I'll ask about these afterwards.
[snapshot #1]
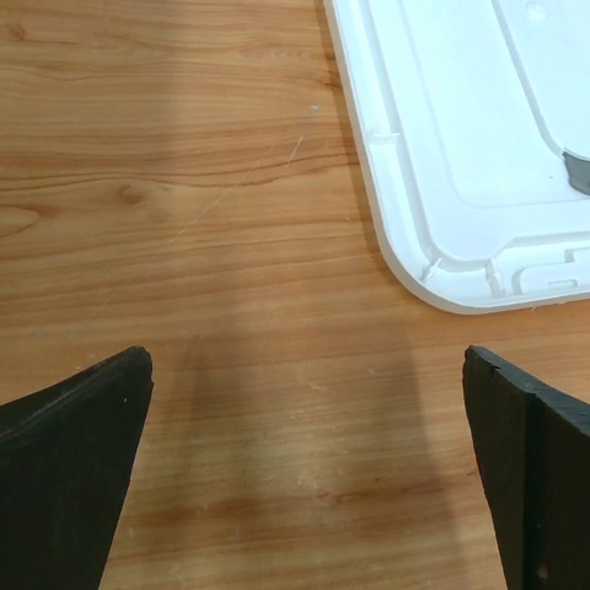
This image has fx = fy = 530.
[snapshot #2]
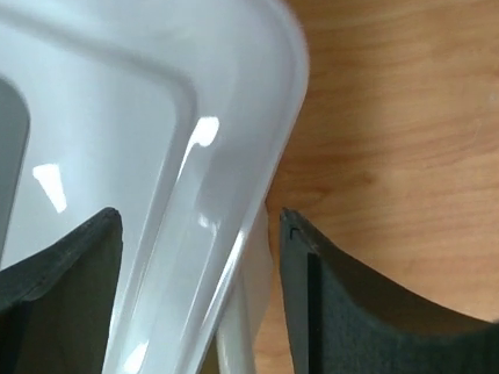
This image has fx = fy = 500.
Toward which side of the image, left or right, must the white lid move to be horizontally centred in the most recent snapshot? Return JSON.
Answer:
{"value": "right"}
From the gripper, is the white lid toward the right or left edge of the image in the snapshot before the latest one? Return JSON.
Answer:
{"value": "right"}
